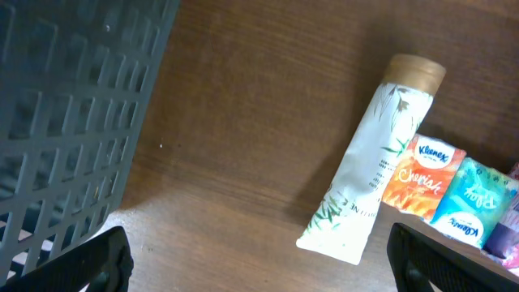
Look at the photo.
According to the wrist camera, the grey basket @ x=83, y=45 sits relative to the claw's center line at 2.2 inches up.
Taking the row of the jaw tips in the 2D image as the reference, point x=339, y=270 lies below it.
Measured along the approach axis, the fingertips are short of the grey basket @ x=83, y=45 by 4.1 inches.
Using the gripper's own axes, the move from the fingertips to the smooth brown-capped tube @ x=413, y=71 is 5.3 inches to the right, 1.2 inches up and 6.5 inches forward.
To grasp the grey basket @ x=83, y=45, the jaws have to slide left.
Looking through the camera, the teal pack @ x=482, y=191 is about 9.6 inches away.
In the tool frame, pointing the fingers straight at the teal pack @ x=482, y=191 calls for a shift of 8.2 inches to the right and 2.8 inches down.
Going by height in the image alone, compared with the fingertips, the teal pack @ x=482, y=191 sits higher.
